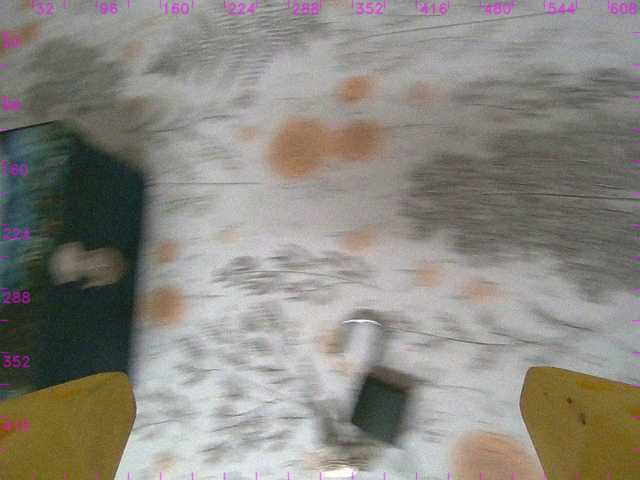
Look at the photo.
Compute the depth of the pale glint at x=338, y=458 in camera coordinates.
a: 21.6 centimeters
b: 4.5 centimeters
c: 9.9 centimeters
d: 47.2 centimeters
a
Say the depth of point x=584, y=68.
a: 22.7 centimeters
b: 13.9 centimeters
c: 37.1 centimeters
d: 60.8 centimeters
a
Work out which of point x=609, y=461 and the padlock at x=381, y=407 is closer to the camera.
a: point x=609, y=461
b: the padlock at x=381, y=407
a
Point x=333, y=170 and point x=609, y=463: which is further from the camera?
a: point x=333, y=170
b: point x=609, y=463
a
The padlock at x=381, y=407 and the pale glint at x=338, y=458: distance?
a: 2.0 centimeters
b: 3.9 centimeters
b
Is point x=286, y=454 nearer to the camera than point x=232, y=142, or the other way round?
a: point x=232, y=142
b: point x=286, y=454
b
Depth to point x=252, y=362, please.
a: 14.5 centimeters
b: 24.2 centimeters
b
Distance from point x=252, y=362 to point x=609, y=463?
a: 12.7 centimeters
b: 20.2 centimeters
b
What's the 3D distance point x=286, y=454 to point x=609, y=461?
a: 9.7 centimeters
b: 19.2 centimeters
b
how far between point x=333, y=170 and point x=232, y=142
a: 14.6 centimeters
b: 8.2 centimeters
b
